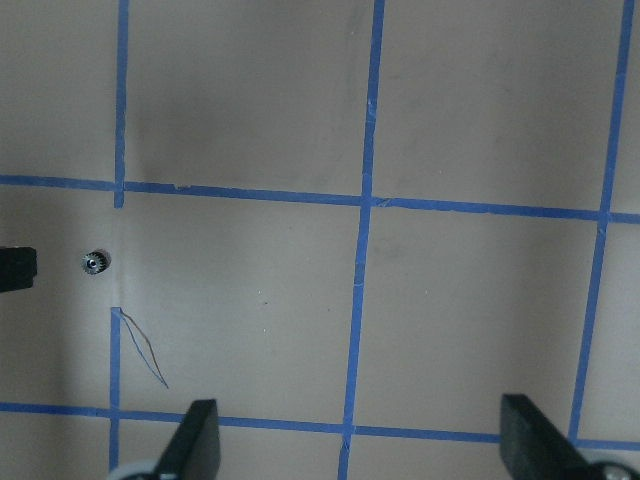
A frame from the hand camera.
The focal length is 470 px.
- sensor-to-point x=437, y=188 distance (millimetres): 463
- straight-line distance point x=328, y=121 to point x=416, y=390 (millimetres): 291
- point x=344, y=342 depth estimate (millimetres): 481
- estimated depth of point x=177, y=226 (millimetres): 468
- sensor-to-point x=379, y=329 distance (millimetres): 480
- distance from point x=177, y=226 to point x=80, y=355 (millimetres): 172
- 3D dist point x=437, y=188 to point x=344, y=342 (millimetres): 183
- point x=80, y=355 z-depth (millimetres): 484
